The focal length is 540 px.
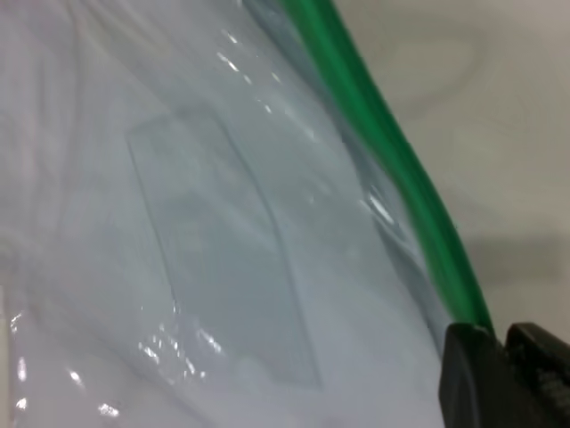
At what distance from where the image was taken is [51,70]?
26.6 centimetres

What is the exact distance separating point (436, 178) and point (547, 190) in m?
0.040

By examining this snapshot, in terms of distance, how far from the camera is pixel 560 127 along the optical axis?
0.673 ft

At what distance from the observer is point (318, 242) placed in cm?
22.3

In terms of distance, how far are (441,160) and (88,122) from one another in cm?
16.1

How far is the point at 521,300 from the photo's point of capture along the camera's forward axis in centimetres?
20.3

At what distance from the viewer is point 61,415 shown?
25.0 centimetres

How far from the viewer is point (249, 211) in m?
0.232

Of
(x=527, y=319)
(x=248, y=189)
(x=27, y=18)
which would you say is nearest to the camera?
(x=527, y=319)

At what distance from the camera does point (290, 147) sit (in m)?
0.229

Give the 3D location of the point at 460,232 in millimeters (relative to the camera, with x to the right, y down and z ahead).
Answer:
(70, 5, 210)

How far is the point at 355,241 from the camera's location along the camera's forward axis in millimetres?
219

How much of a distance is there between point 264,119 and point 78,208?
98mm

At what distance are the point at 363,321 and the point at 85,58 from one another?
178mm

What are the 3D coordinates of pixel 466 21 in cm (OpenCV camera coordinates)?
(7.4, -7.8, 21.8)

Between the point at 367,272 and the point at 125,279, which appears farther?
the point at 125,279

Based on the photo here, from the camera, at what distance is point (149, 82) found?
25.0cm

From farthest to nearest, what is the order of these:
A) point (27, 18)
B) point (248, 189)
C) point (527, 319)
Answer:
point (27, 18), point (248, 189), point (527, 319)

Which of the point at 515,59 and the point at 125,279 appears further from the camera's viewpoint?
the point at 125,279

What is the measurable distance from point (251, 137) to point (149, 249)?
0.223 feet

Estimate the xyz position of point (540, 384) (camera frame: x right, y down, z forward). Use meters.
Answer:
(0.047, 0.030, 0.099)

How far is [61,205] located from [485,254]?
19.0cm

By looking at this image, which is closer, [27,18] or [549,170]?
[549,170]
